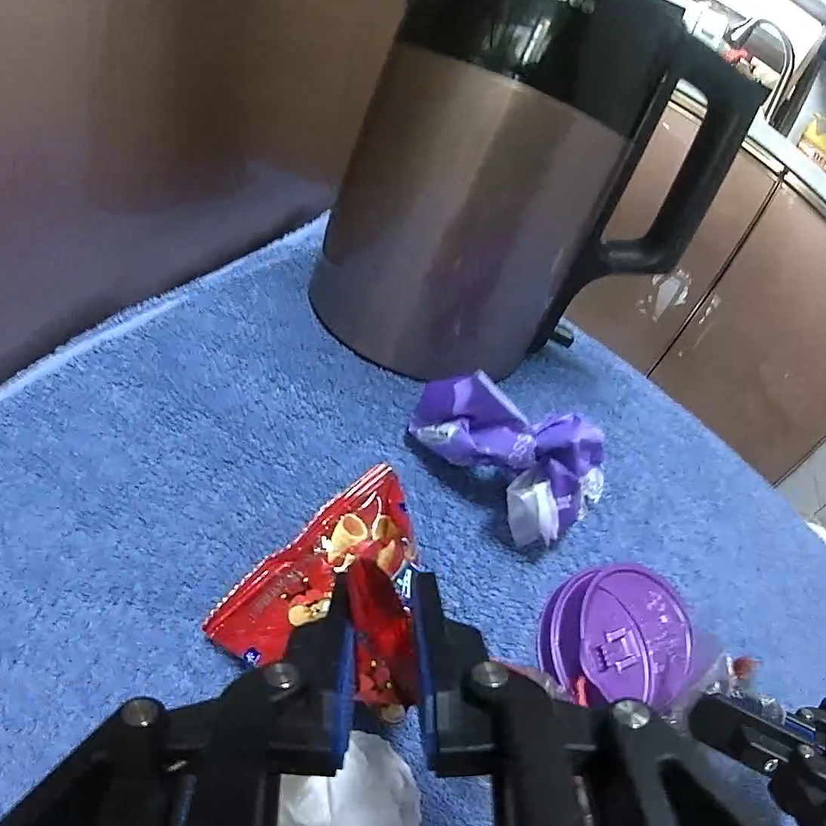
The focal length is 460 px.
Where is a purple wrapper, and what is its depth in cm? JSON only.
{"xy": [461, 420], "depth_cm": 19.9}
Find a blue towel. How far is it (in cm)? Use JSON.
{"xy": [38, 570], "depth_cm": 13.5}
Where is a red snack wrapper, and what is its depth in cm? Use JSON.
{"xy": [277, 604], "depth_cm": 13.6}
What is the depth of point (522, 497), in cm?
17.7
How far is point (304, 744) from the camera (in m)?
0.07
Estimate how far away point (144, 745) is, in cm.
5.7
